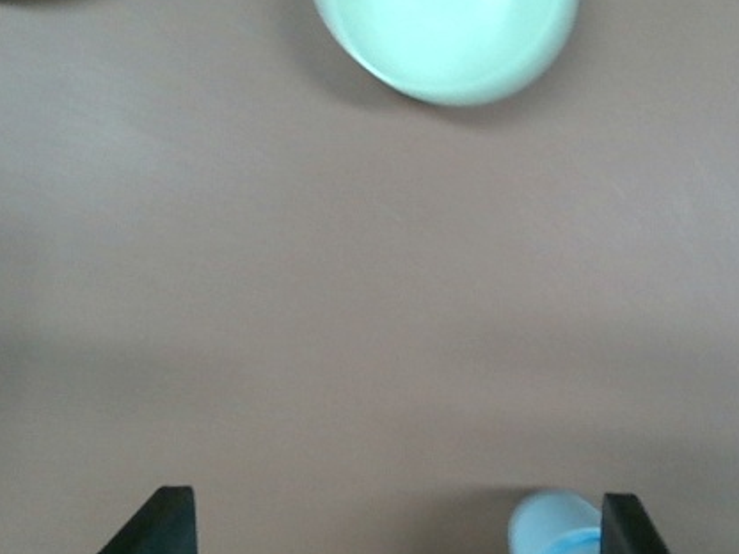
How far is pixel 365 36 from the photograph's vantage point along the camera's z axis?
0.39 meters

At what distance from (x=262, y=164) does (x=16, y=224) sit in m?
0.15

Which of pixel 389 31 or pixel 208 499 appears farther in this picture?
pixel 208 499

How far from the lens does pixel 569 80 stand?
1.351ft

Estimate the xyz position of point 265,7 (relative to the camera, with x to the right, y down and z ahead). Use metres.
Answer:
(-0.061, -0.159, 0.412)

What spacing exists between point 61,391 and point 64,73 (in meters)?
0.19

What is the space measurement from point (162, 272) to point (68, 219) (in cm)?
6.2

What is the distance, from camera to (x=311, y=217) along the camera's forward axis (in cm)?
42.1

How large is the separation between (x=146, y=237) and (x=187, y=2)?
0.458 feet

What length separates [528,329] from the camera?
425 mm

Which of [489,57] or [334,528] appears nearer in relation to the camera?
[489,57]

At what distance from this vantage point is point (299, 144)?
418 millimetres

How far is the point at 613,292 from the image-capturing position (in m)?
0.42

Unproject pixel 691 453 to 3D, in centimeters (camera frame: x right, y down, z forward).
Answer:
(21.0, 11.6, 43.0)

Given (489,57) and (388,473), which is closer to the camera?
(489,57)

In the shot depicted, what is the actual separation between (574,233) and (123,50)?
0.29 meters

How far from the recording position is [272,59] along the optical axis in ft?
1.36

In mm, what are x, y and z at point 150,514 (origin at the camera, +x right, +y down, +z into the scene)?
(-43, 47, 142)

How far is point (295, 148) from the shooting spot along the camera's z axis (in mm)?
418

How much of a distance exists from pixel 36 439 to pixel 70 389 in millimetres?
36

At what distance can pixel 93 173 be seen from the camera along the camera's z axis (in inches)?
16.58
